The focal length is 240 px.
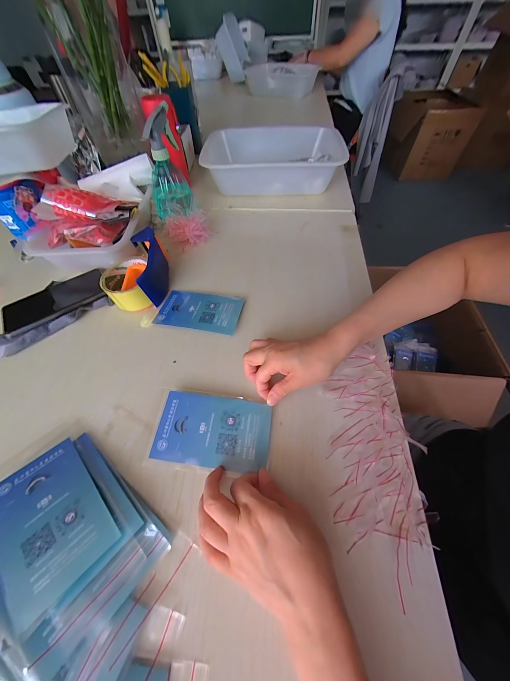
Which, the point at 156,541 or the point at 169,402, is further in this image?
the point at 169,402

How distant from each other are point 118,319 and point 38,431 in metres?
0.18

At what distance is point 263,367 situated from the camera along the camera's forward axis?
28.8 centimetres

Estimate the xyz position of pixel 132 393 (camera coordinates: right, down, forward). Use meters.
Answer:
(-0.167, 0.072, 0.323)

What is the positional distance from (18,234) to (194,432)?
534 mm

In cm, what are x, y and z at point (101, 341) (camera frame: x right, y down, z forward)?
(-24.0, 0.1, 37.0)

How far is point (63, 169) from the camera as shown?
1.908ft

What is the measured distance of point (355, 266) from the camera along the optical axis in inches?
17.30

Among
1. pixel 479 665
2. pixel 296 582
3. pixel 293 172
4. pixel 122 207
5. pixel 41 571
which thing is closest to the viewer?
pixel 296 582

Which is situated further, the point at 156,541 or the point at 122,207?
the point at 122,207

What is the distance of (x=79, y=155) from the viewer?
1.721 feet

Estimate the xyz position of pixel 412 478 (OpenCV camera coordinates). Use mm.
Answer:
(169, 148, 253)

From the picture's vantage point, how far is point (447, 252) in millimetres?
290

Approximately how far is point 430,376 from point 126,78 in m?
1.07

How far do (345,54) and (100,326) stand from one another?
1.93 m

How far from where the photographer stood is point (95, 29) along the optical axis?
39.5 centimetres

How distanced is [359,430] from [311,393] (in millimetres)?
70

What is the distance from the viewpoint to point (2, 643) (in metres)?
0.18

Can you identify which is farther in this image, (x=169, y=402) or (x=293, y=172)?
(x=293, y=172)

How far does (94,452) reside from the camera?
0.28 m

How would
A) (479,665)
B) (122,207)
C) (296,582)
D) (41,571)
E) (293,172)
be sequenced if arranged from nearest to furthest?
(296,582), (41,571), (479,665), (122,207), (293,172)

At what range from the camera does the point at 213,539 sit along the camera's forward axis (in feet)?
0.69

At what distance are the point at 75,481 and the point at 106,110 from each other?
661 millimetres
